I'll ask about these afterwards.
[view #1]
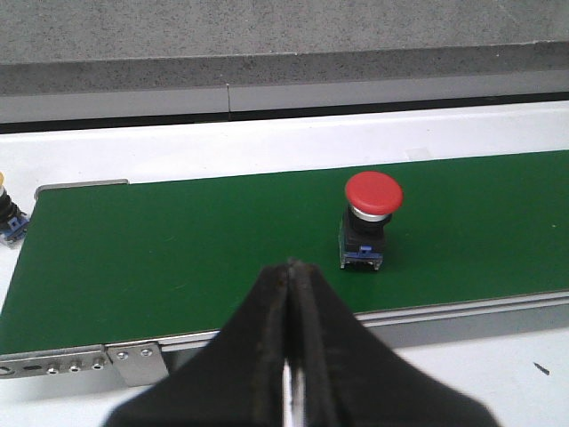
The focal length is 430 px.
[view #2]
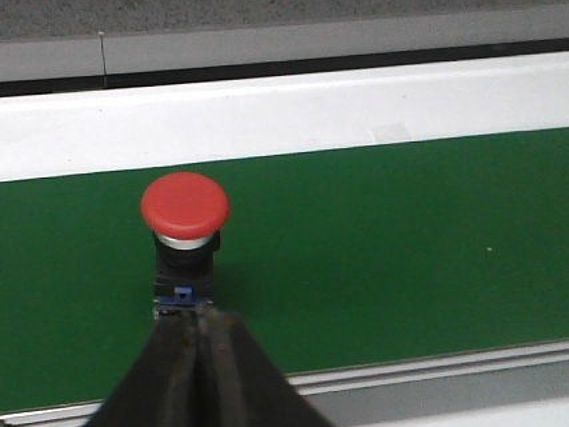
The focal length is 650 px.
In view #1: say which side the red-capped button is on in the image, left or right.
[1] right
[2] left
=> 1
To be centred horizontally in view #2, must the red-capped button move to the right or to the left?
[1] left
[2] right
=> 2
